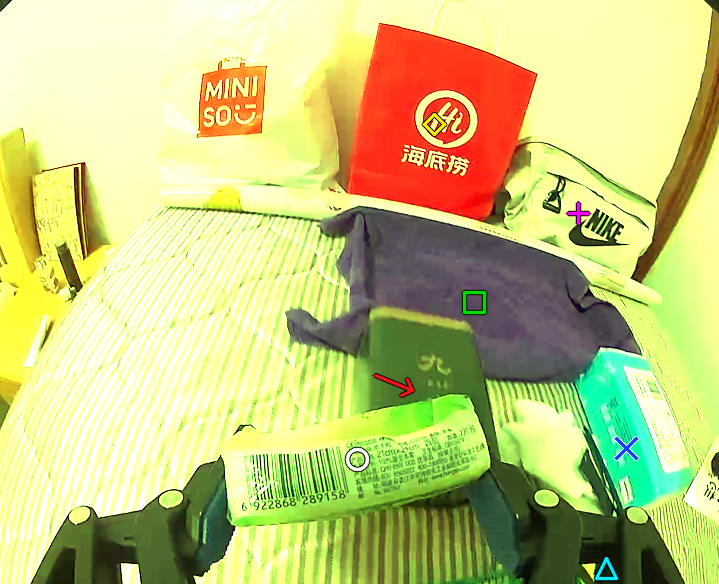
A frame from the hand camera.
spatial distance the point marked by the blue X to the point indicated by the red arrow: 8 inches
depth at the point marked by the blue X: 8 inches
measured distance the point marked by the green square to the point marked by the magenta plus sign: 11 inches
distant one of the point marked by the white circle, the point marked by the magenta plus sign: the point marked by the magenta plus sign
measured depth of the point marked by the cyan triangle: 2 inches
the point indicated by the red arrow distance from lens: 7 inches
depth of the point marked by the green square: 14 inches
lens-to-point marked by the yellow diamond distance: 17 inches
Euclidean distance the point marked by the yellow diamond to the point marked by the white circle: 18 inches
